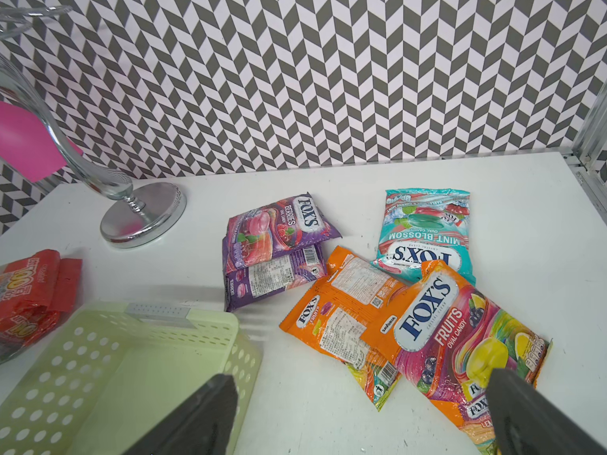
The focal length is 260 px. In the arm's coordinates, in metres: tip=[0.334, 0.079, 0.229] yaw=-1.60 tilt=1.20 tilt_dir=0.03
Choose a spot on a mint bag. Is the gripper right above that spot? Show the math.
Mint bag: at (423, 227)
Spot straight below the gripper: (374, 447)
Offset right in the picture ≈ 0.091 m
Offset up in the picture ≈ 0.237 m
Picture right, in the arm's axes = (cos(yaw), sin(yaw)) = (cos(-1.60), sin(-1.60)) = (-0.029, -1.000)
Picture up, in the arm's axes = (-sin(yaw), cos(yaw)) = (1.000, -0.029)
Move = offset right × picture right + offset up × picture up = 0.091 × (-0.029, -1.000) + 0.237 × (1.000, -0.029) = (0.234, -0.098) m
Target = tip + move = (0.334, 0.079) + (0.234, -0.098) = (0.568, -0.019) m
Distance to move = √(0.234² + (-0.098)²) = 0.254 m
Lined up (within 0.02 m)? 0.254 ≥ 0.02, so no
